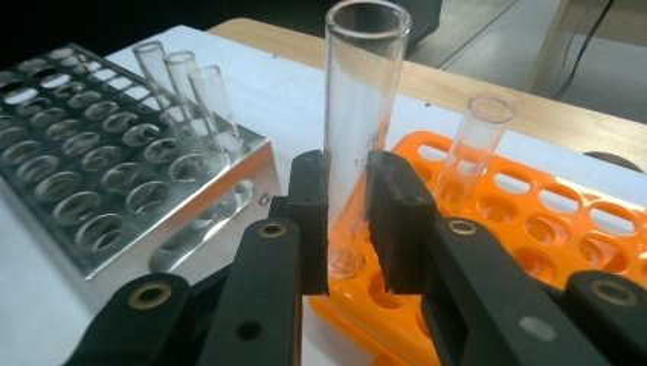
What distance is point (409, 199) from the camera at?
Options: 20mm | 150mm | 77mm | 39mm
77mm
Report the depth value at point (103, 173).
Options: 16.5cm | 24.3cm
16.5cm
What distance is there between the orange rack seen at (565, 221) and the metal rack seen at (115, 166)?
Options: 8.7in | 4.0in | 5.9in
8.7in
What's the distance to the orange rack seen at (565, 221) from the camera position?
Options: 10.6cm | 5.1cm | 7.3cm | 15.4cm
15.4cm
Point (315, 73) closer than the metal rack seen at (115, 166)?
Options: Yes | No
No
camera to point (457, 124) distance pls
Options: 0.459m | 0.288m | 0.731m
0.288m
